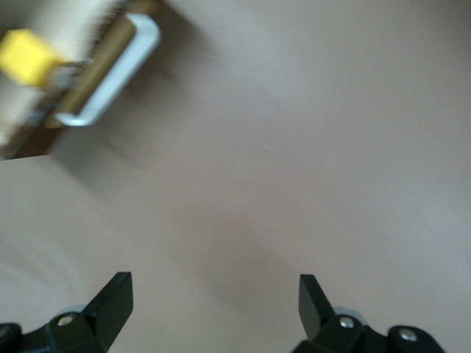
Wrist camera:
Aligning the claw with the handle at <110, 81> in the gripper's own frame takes 5.9 inches to the left and 6.3 inches up.
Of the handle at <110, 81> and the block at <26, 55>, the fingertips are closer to the handle.
